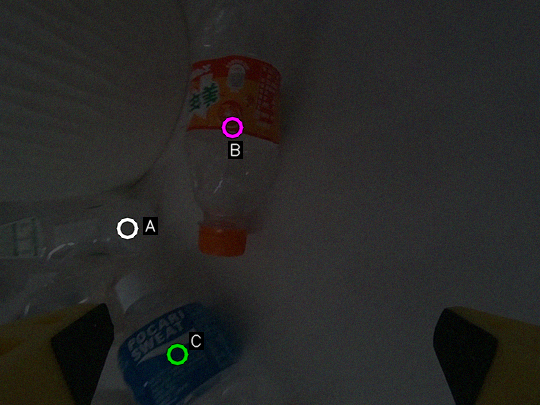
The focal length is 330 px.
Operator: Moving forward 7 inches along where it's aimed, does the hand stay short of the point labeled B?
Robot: Nope.
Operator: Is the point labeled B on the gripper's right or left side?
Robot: Left.
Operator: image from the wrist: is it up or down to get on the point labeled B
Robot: Up.
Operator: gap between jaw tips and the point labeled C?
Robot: ~4.6 inches.
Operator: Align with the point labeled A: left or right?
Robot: Left.
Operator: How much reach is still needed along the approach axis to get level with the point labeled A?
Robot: ~5.2 inches.
